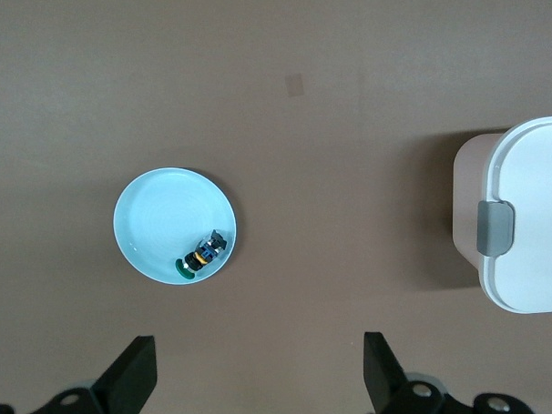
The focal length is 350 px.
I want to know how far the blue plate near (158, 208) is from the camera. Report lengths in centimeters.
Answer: Around 54.5 centimeters.
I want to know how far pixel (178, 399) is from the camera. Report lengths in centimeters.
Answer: Around 63.3 centimeters.
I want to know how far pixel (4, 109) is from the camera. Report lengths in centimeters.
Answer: Around 51.6 centimeters.
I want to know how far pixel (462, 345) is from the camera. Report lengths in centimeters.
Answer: Around 60.4 centimeters.
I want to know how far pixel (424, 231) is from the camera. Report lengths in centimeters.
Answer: Around 55.6 centimeters.
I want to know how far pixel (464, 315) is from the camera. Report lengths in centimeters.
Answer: Around 59.1 centimeters.
